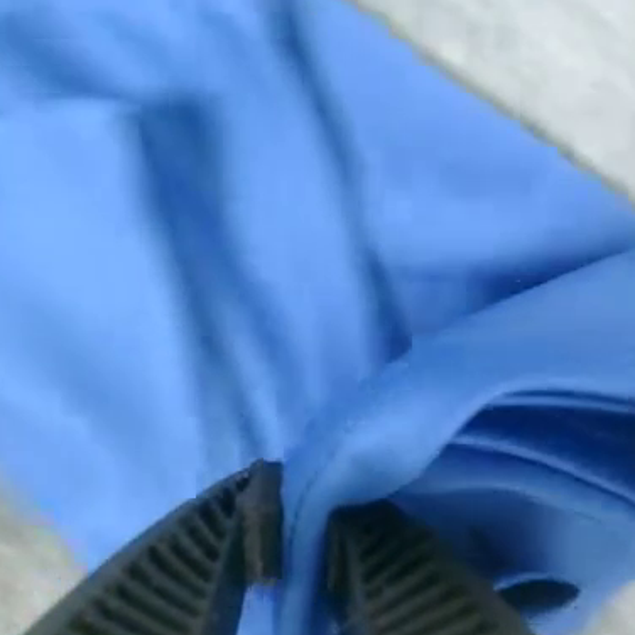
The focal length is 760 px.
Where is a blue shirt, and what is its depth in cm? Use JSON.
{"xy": [500, 414], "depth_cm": 15.1}
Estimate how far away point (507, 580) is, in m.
0.160
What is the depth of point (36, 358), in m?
0.164
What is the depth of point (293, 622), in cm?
12.5
